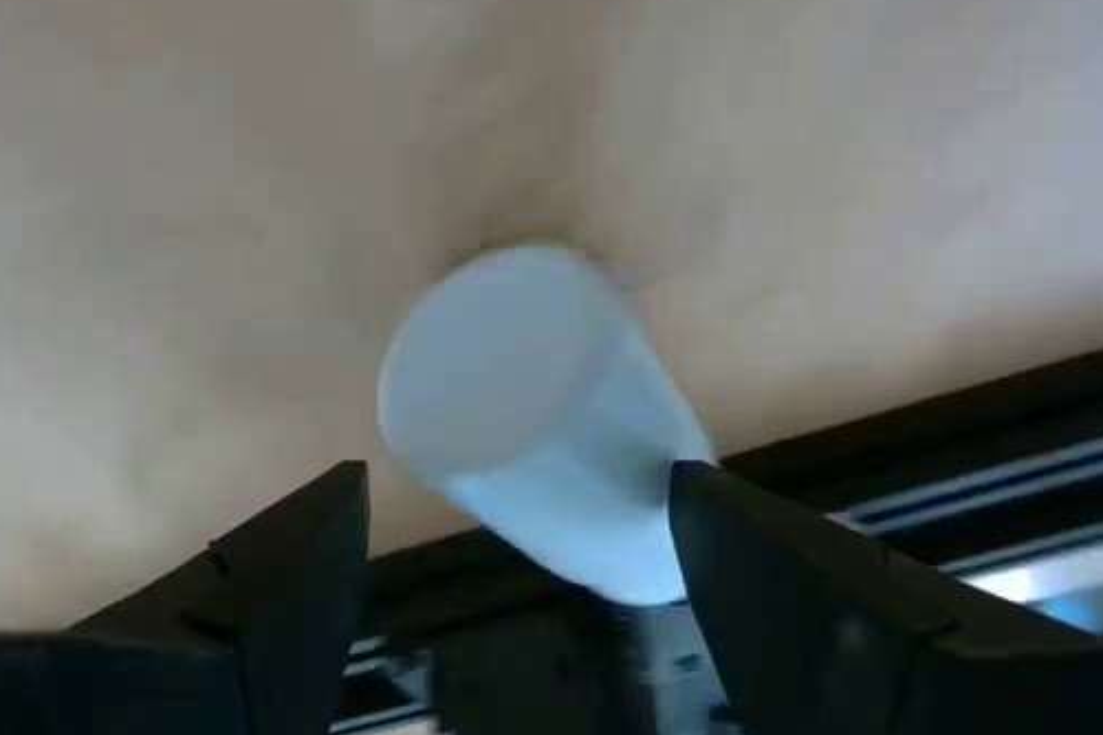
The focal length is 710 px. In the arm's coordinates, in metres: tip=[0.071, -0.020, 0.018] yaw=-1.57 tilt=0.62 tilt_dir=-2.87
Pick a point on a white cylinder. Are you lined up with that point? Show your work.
White cylinder: at (544, 432)
Going straight down, the gripper lands at: (479, 345)
Error right in the image ~ 0.002 m
Error up in the image ~ 0.018 m, after correcting for the viewing angle (in raw pixels, the point is below the landing spot)
Image right, in the arm's axes = (cos(yaw), sin(yaw)) = (cos(-1.57), sin(-1.57)) = (0.001, -1.000)
Image up, in the arm's axes = (-sin(yaw), cos(yaw)) = (1.000, 0.001)
Move = error right * image right + error up * image up = 0.002 * (0.001, -1.000) + 0.018 * (1.000, 0.001) = (0.018, -0.002) m
New position = tip + move = (0.071, -0.020) + (0.018, -0.002) = (0.089, -0.022) m
Length of the move = sqrt(0.018**2 + (-0.002)**2) = 0.018 m
Lined up (within 0.02 m)? 0.018 < 0.02, so yes
